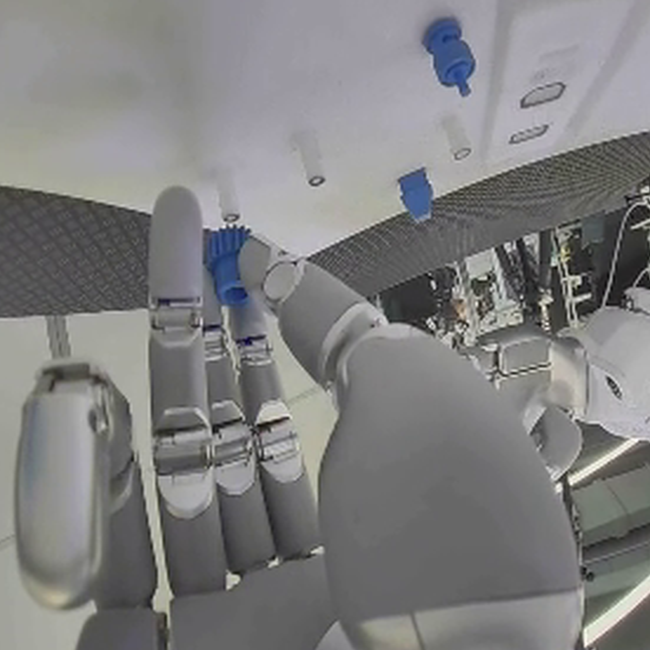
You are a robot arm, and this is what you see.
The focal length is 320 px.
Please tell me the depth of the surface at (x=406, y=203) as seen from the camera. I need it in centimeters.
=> 20.3 cm
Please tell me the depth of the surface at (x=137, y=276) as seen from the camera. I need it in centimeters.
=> 21.9 cm
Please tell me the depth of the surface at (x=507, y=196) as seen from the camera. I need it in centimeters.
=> 30.5 cm
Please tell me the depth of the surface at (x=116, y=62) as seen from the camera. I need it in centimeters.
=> 7.0 cm
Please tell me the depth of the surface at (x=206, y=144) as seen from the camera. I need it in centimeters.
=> 12.1 cm
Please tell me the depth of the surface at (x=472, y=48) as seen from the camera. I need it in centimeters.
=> 10.4 cm
